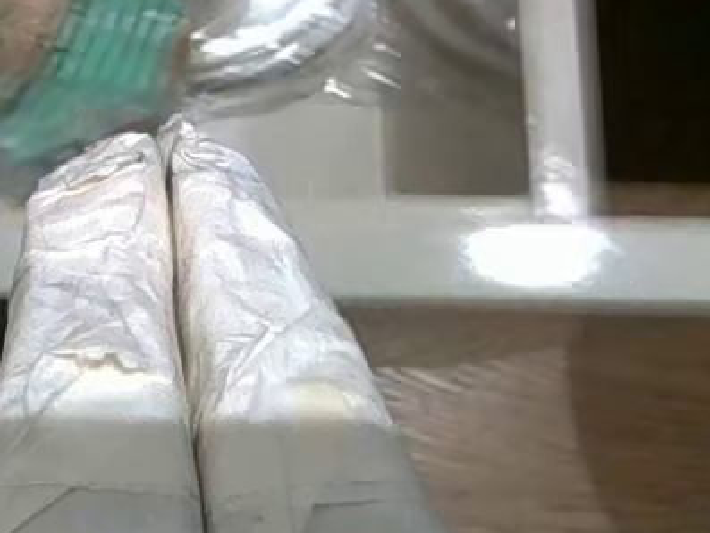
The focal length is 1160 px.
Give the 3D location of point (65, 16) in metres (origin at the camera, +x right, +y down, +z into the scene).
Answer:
(-0.066, -0.057, 0.259)

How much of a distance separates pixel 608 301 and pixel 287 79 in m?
0.146

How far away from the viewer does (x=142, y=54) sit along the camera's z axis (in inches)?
10.20

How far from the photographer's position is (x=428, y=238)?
0.669ft

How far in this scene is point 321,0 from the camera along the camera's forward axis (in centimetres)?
32.2

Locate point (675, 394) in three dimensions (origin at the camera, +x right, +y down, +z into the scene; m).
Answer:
(0.210, 0.087, 0.877)

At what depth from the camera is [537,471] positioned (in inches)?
33.21

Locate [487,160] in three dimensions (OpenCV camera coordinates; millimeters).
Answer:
(30, -26, 299)

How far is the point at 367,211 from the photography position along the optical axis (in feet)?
0.678

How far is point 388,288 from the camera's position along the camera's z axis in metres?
0.203

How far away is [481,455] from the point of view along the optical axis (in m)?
0.836

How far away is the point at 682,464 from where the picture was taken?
869mm

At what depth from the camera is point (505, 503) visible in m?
0.834
